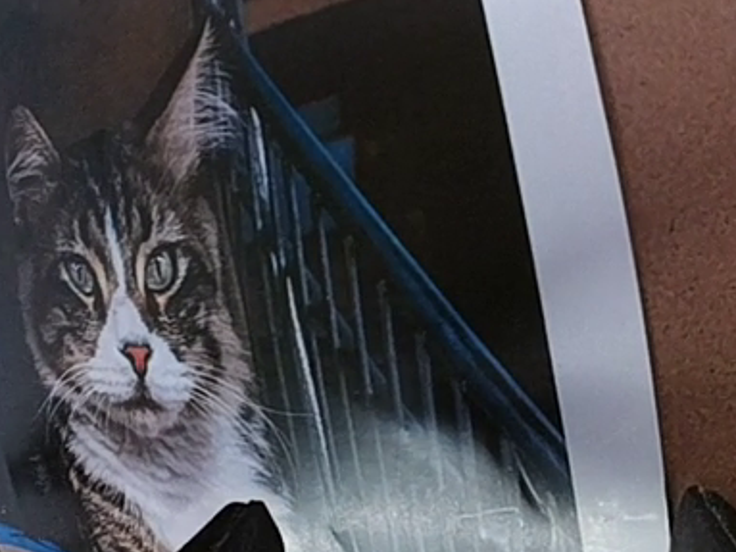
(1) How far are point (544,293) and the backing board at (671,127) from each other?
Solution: Estimated: 3.2 centimeters.
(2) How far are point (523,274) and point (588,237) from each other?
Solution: Estimated: 1.2 centimeters.
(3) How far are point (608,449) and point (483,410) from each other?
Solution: Estimated: 2.2 centimeters.
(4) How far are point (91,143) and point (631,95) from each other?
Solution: Estimated: 12.9 centimeters.
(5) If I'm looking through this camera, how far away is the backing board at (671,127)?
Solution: Close to 8.6 centimeters.
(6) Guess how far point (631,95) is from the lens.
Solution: 8.8 centimeters from the camera.
